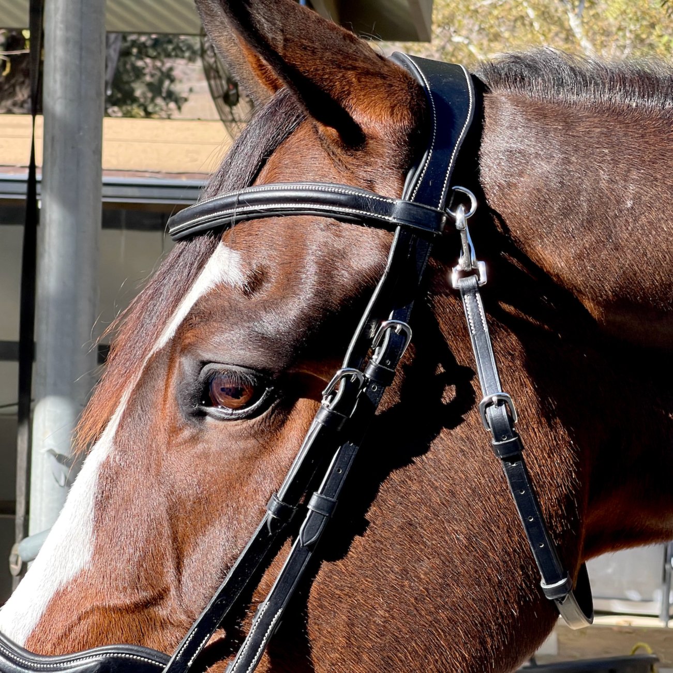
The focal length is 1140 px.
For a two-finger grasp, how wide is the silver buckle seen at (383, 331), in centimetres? 2.3
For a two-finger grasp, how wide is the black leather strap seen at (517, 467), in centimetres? 1.2
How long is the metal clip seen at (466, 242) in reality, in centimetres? 5.9
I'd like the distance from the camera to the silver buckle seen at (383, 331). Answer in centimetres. 68.2
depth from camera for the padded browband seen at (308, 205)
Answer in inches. 27.3
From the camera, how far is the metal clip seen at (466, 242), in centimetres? 68.8
